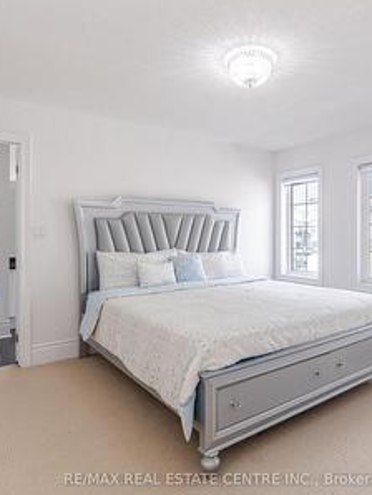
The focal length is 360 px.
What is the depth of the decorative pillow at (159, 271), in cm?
340.0
